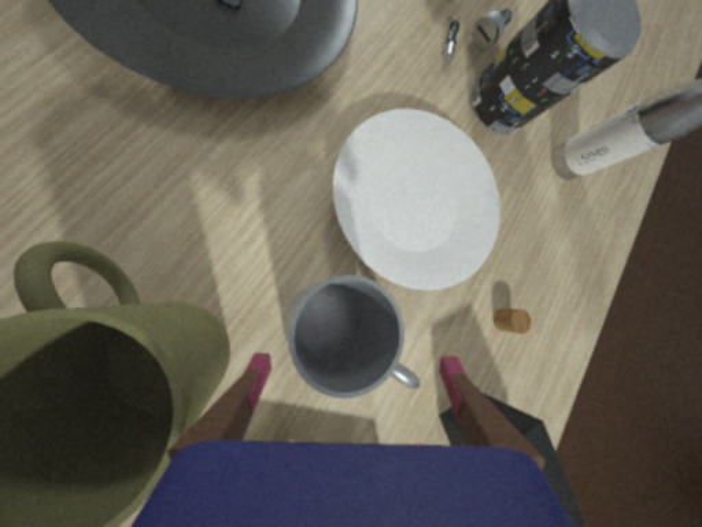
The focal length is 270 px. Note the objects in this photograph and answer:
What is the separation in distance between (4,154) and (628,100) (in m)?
0.664

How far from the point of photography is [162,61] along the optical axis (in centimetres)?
20.4

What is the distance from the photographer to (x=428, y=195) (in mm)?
264

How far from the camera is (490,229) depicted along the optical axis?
261 mm

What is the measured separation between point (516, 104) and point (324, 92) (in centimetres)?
18.3

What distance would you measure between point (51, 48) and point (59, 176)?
3.77 inches

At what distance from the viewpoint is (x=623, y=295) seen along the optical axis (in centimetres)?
139.6

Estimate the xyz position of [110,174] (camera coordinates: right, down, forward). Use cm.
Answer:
(-17.5, -6.4, 19.7)

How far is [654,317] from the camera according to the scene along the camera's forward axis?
1.443 metres

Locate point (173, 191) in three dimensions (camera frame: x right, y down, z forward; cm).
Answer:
(-13.6, -5.5, 20.7)

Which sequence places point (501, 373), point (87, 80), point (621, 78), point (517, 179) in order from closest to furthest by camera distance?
point (87, 80) < point (501, 373) < point (517, 179) < point (621, 78)

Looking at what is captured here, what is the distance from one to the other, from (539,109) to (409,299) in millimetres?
221

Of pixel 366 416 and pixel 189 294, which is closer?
pixel 189 294

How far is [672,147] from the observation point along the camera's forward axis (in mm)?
1664

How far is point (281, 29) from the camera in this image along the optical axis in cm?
24.2

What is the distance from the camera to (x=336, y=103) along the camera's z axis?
253 millimetres

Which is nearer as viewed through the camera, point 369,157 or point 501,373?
point 369,157
